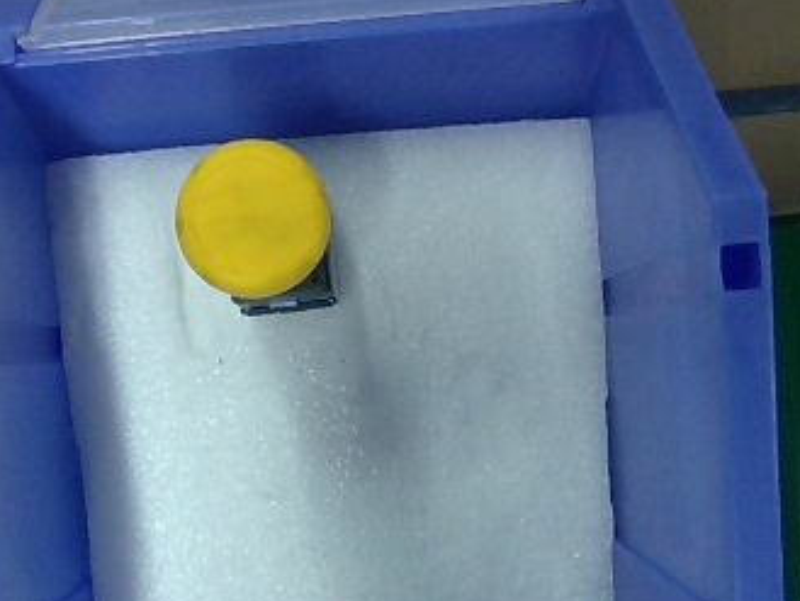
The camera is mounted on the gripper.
Do you know how wide the yellow cap at (251,203) is in cm?
Answer: 3.7 cm
